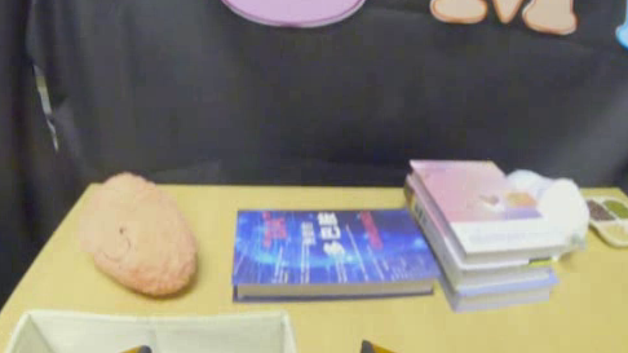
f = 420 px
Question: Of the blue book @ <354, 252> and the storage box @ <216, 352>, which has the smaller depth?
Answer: The storage box is closest.

